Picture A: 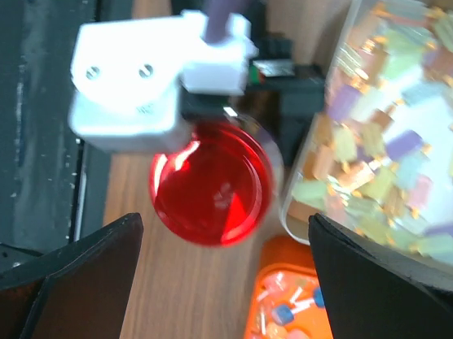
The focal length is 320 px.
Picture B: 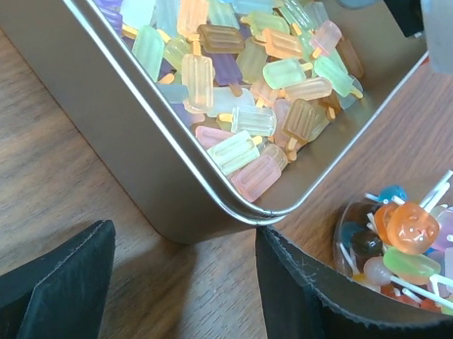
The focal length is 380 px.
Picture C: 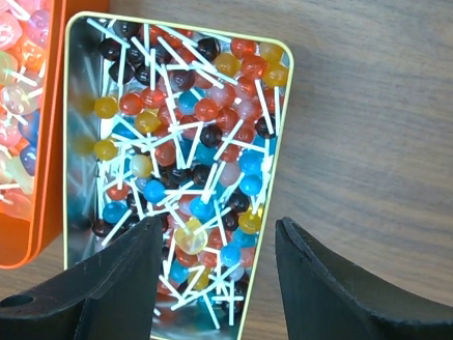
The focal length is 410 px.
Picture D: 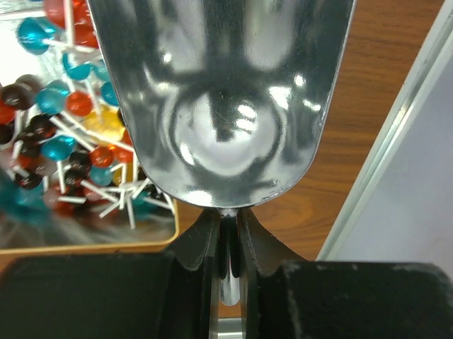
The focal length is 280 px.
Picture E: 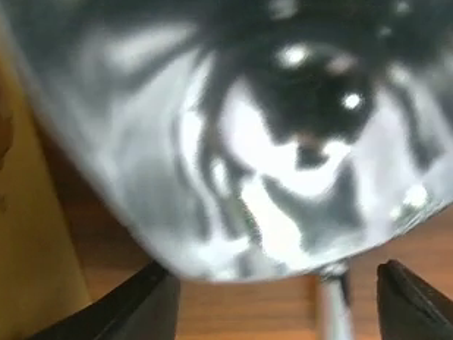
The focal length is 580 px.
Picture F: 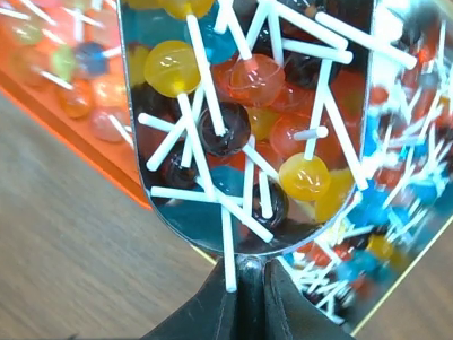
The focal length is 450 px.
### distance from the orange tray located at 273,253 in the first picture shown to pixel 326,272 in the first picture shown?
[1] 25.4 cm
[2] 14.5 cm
2

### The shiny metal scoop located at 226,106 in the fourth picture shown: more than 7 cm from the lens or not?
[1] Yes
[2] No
1

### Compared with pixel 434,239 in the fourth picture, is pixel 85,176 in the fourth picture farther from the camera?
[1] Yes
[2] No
2

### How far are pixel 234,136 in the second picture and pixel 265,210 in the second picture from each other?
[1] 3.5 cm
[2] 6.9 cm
2

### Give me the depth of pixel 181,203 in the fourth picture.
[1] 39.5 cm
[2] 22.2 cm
2

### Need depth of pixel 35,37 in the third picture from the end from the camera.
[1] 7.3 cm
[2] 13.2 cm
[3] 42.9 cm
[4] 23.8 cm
2

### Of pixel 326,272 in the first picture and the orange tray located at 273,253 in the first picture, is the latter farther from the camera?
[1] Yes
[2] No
1

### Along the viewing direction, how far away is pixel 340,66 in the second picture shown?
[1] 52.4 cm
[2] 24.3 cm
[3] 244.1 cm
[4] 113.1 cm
2

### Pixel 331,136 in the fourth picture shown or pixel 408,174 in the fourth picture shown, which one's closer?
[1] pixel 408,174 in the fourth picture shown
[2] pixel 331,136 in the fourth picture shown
2

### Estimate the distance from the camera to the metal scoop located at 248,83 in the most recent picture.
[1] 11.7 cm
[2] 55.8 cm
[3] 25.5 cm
1

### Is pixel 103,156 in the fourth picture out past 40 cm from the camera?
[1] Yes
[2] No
2

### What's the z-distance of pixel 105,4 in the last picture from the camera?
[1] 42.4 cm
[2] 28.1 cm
2

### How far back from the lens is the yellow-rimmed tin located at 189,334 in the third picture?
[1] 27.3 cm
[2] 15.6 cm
1

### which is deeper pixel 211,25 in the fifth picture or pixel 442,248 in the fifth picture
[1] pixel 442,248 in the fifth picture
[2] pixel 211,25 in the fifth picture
1

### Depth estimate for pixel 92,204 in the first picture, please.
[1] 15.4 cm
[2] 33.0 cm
2

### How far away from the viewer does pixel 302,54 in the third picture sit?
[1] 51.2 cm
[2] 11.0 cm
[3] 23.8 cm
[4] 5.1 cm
3

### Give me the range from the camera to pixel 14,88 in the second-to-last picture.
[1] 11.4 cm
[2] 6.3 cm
1

